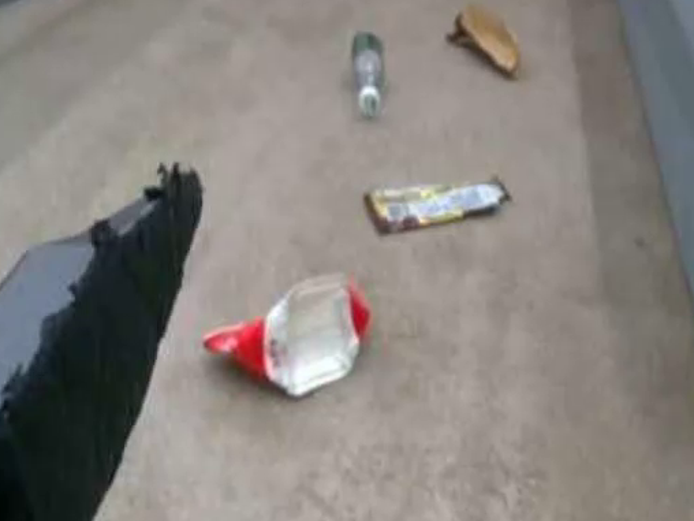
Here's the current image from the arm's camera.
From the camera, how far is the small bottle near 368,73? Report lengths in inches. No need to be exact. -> 43in
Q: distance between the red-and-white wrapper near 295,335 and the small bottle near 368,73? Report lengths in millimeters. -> 532mm
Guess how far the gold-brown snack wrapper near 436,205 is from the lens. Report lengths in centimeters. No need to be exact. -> 90cm
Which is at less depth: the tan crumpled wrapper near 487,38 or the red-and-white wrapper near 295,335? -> the red-and-white wrapper
